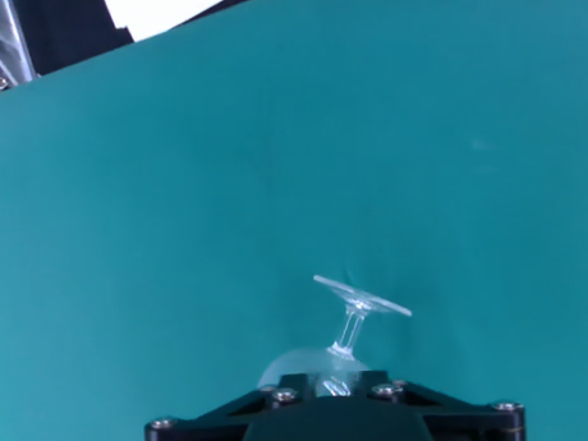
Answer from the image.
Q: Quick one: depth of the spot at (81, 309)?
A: 0.428 m.
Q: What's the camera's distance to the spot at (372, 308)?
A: 0.396 m.
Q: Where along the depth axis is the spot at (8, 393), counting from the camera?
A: 0.432 m.
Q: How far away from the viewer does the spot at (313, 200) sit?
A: 0.407 m.
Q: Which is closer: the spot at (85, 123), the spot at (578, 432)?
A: The spot at (578, 432).
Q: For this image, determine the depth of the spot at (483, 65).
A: 0.394 m.
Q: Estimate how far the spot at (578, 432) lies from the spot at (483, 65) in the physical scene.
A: 0.256 m.
